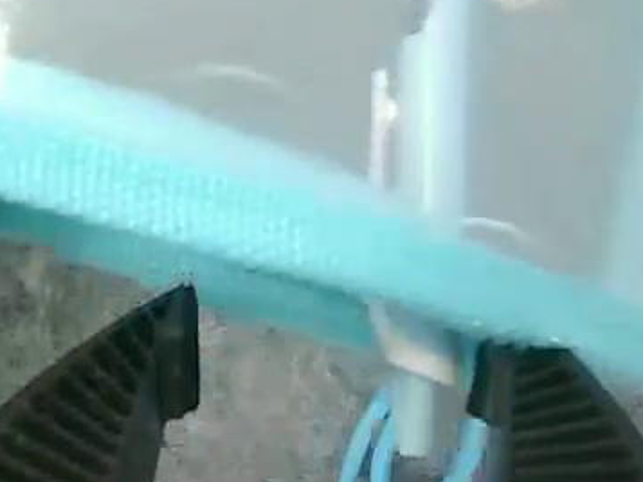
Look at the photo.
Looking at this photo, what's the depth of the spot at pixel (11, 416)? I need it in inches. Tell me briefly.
Estimated at 3.8 inches.
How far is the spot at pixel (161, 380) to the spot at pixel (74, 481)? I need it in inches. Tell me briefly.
The distance is about 1.1 inches.
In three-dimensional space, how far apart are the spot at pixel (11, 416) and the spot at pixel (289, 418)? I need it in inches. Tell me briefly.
Around 6.0 inches.
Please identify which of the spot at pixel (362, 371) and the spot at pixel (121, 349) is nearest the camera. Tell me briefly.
Going with the spot at pixel (121, 349).
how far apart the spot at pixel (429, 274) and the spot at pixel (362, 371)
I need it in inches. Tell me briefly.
Estimated: 4.7 inches.
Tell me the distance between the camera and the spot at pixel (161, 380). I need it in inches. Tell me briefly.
Close to 4.6 inches.
